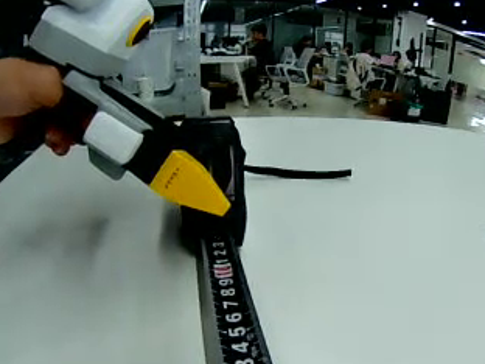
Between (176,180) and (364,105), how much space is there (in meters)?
5.089

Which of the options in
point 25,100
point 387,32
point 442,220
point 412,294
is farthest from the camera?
point 387,32

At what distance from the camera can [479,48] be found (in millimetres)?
4804

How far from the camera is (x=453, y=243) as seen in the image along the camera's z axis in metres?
0.238

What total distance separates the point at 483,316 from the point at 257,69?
4956mm

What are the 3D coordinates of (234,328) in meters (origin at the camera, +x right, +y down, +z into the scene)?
(-0.005, 0.068, 0.143)

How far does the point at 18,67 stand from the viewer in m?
0.157

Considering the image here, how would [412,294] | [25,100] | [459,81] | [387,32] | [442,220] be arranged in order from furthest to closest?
[387,32]
[459,81]
[442,220]
[412,294]
[25,100]

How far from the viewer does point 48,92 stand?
0.167 metres

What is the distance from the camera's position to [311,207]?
29.2 centimetres

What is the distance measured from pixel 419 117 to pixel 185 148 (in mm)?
4872

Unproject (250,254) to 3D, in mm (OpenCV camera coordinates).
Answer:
(6, 51, 227)

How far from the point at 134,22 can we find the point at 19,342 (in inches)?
8.19

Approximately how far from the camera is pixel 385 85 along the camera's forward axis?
179.23 inches

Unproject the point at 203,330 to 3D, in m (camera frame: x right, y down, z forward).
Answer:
(-0.022, 0.078, 0.162)

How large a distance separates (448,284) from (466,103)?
6.187 metres

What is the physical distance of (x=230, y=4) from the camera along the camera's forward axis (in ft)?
19.290

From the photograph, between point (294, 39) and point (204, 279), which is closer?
point (204, 279)

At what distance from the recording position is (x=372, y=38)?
18.703ft

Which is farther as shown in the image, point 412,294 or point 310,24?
point 310,24

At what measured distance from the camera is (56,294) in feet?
0.611

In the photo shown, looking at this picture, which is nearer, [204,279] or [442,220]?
[204,279]

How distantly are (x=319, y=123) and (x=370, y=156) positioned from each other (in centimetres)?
17.7
